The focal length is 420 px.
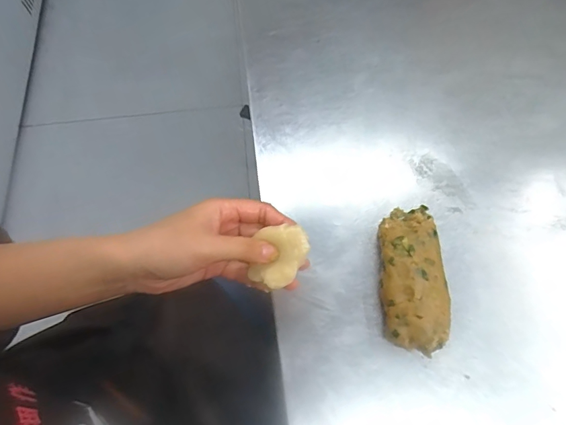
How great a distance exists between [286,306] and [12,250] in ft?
0.716

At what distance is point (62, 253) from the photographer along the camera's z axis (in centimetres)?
29.9

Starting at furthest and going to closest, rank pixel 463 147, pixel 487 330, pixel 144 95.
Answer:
pixel 144 95 > pixel 463 147 > pixel 487 330

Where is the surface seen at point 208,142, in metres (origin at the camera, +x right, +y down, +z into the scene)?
(-0.247, -0.229, 1.387)

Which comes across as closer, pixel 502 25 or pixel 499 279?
pixel 499 279

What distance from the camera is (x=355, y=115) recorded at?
0.457m

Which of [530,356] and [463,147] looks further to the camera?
[463,147]

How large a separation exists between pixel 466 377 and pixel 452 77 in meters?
0.316

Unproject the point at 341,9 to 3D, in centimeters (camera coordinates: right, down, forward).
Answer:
(7.2, -25.1, 52.1)

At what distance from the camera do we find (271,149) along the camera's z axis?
0.440m

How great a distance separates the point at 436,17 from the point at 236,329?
1.474 feet

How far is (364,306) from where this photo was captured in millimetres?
379

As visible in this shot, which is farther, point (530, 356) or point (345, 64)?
point (345, 64)

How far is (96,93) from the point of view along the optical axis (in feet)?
5.503

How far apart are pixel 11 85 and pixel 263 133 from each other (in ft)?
4.688

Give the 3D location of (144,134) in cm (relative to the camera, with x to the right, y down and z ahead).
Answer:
(-45.3, -25.3, 137.5)

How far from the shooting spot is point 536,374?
1.155 ft

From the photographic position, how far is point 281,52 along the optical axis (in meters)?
0.492

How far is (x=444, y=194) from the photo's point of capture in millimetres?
417

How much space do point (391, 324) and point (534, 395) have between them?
0.130 metres

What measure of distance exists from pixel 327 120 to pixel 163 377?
1.071ft

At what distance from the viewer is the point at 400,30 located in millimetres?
505

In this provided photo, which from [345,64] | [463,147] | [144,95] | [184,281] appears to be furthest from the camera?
[144,95]
